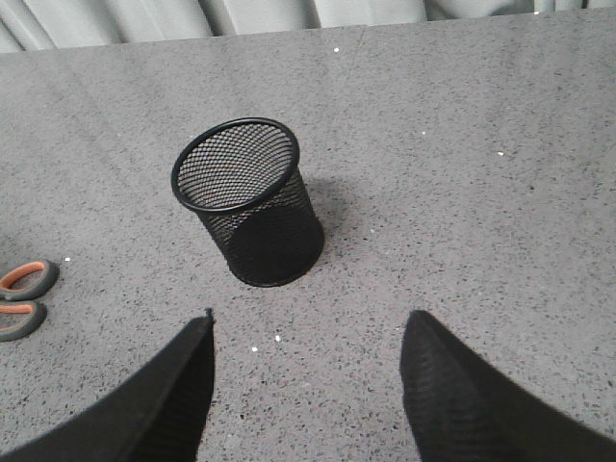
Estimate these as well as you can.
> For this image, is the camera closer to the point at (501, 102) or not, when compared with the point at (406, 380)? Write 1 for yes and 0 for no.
0
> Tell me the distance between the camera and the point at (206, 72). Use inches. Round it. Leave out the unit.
23
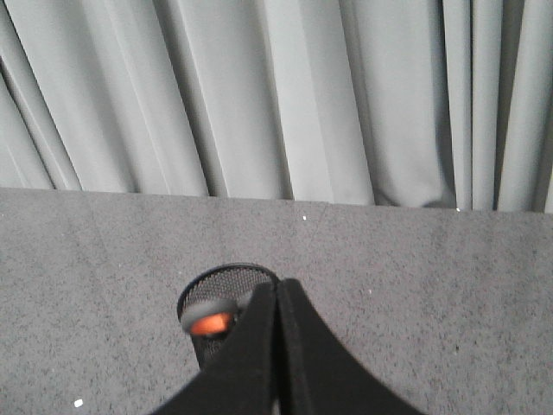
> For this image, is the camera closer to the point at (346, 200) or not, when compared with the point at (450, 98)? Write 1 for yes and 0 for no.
0
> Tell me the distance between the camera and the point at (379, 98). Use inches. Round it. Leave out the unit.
24
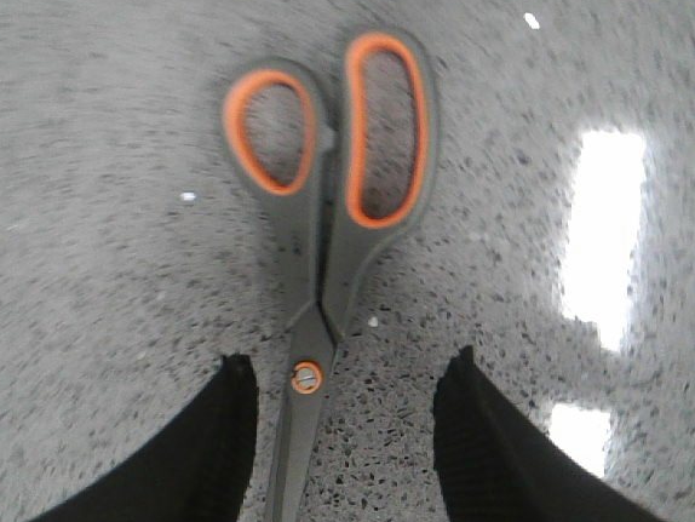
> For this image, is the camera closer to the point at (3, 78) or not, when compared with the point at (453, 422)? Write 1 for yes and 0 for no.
0
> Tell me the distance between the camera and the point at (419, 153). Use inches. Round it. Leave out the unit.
8
